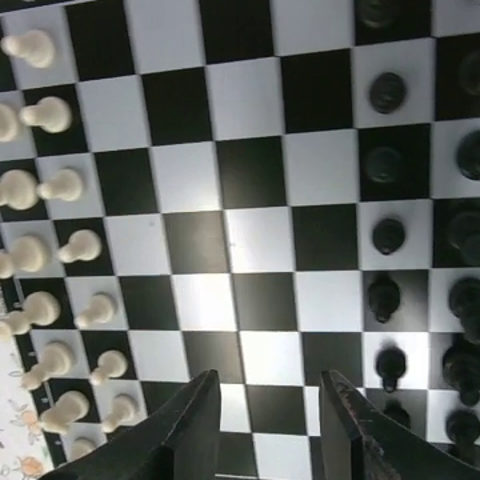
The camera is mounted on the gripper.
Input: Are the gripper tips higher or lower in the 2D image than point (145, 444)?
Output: higher
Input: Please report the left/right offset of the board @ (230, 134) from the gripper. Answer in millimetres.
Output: 17 to the left
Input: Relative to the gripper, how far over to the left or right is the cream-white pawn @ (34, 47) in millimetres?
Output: 104 to the left
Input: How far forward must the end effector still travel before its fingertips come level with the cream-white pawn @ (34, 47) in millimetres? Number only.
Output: 161
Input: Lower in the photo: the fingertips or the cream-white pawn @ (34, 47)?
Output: the fingertips
